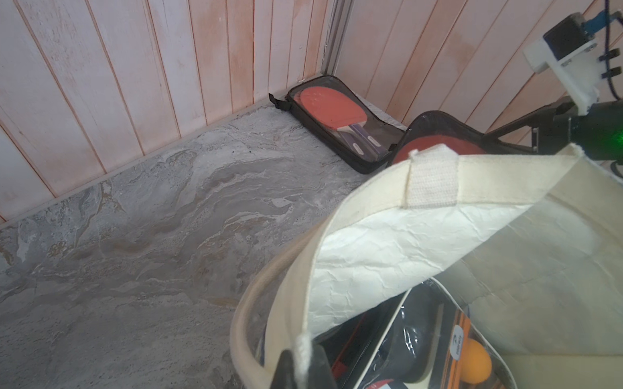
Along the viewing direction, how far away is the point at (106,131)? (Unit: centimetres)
It's roughly 41.7 cm from the lens.
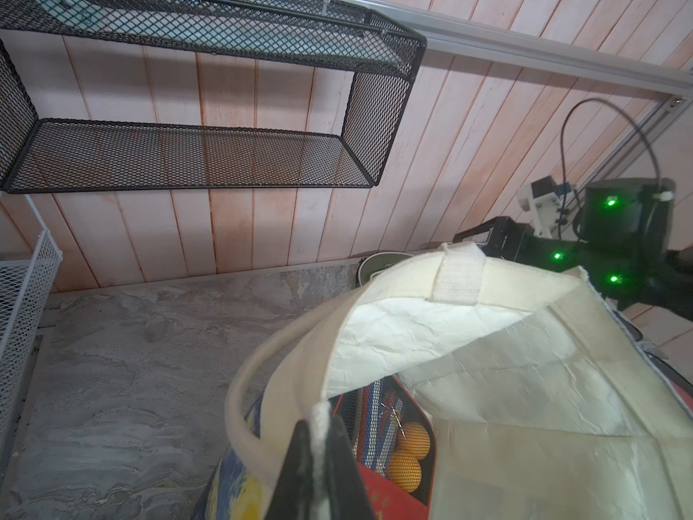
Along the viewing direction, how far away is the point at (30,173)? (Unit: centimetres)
It's roughly 21.0 cm from the lens.
